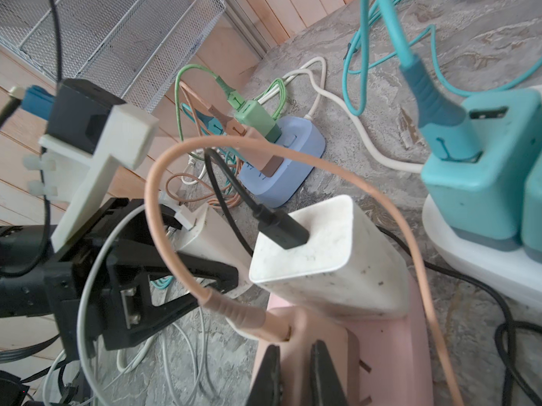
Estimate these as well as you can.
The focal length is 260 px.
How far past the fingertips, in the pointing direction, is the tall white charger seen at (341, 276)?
About 1.2 centimetres.
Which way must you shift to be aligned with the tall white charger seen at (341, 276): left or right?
Looks like right.
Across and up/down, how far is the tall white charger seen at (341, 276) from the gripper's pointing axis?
The gripper should go 2.0 centimetres right and 2.5 centimetres up.
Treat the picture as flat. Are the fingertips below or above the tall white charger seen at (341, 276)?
The fingertips appear below the tall white charger seen at (341, 276) in the picture.
